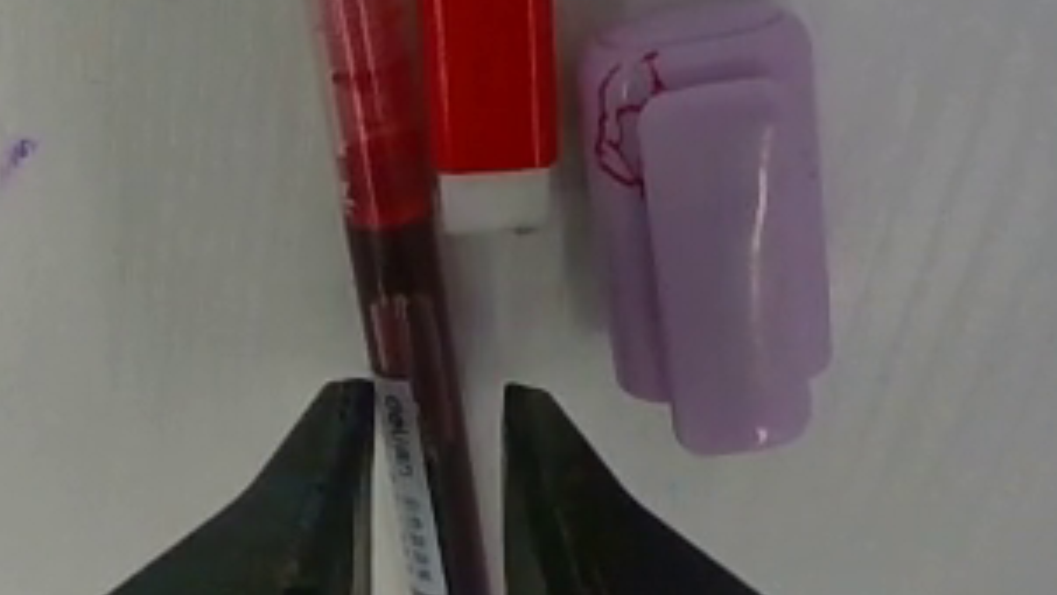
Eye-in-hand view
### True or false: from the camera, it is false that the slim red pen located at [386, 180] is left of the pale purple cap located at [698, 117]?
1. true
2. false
2

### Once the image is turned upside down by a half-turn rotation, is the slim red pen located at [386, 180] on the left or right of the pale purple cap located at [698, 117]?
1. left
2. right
2

